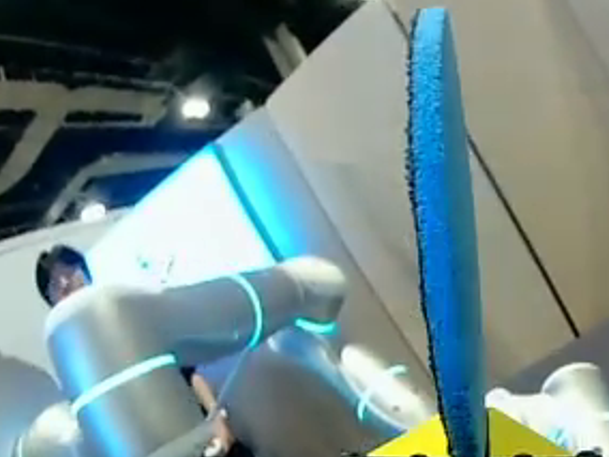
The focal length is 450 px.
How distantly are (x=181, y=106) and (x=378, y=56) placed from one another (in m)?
4.188

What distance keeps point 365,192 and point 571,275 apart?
0.914m

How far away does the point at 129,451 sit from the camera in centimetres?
33.9

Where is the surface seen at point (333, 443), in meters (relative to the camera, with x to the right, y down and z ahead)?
(0.087, 1.127, 2.226)

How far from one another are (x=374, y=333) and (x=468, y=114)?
1.143 m

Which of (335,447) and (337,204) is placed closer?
(337,204)

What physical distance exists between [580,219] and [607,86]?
0.604 metres

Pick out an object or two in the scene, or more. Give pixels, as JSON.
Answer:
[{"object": "insole", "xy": [440, 256]}]

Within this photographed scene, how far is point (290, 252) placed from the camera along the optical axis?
6.995ft

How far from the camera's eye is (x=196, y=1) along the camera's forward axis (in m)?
4.130

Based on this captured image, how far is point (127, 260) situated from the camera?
2185 millimetres

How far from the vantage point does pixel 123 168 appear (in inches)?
210.05

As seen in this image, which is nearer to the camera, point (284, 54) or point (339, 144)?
point (339, 144)

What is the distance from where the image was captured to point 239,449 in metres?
1.332

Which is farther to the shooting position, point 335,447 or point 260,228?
point 335,447

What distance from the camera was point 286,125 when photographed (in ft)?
6.827

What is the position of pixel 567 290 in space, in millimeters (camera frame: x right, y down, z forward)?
(981, 240, 1485)

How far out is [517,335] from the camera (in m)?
1.601
